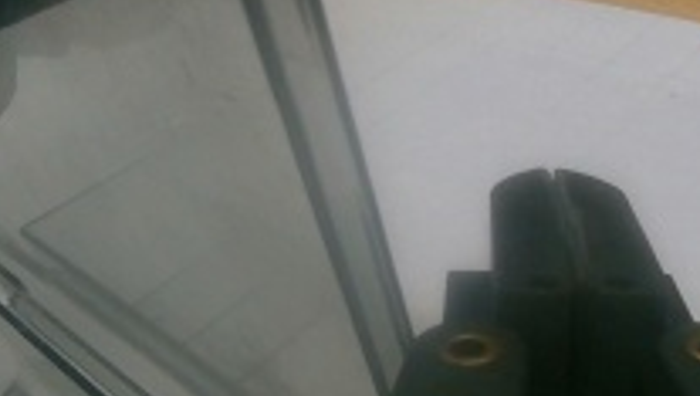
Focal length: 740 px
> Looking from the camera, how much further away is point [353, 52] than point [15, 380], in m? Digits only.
0.130
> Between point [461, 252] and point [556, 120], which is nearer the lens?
point [461, 252]
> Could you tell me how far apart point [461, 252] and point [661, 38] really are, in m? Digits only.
0.160
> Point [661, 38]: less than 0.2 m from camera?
Nope.
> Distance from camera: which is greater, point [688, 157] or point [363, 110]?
point [363, 110]
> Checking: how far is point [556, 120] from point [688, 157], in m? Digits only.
0.056
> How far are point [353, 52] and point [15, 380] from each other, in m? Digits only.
0.209
